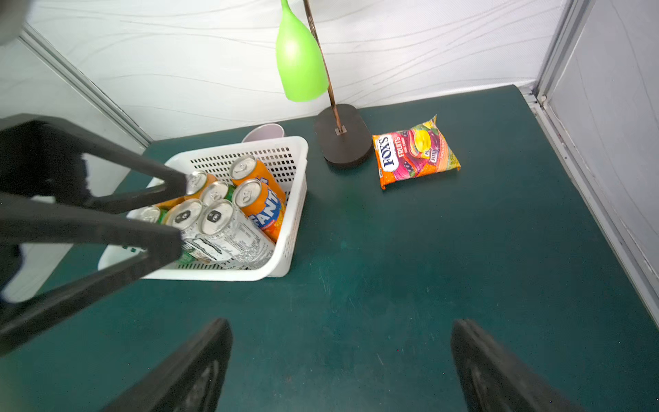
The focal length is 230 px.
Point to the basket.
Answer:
(298, 200)

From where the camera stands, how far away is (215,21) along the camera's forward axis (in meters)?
0.519

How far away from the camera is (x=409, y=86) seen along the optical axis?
0.585m

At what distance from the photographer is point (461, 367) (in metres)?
0.083

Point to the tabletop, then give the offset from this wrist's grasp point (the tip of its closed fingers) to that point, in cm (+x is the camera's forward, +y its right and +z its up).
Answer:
(392, 268), offset (28.1, 9.2, -5.0)

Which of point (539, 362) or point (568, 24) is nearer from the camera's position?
point (539, 362)

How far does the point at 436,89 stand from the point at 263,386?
670 millimetres

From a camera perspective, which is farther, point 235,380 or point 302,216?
point 302,216

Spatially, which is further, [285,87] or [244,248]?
[285,87]

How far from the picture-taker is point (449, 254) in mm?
367

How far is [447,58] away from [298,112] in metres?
0.401

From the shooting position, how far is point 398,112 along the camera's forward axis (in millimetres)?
588

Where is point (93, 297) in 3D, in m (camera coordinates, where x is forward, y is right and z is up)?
(0.131, -0.137, -0.051)

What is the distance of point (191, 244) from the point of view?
0.363 meters

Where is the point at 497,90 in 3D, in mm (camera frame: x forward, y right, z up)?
(551, 384, 247)

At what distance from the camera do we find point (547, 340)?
28.4 cm

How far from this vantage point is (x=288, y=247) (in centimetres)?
40.3

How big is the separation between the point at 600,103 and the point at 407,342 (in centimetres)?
49.6

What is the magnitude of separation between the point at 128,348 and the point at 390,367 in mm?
451
